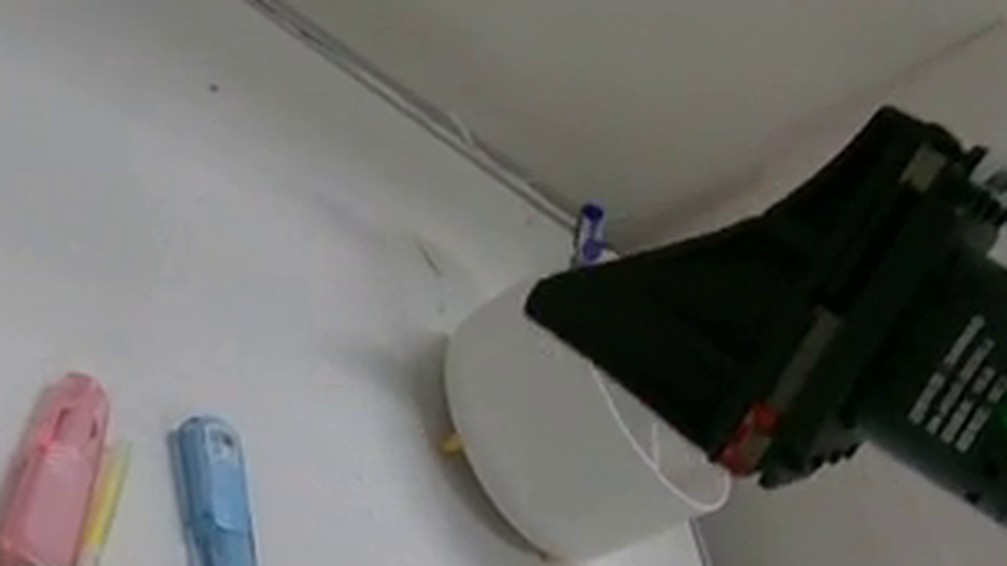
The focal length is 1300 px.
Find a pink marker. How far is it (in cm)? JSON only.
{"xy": [71, 428], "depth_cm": 43.4}
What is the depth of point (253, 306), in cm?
57.1
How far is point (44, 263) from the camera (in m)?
0.473
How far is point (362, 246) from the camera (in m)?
0.678
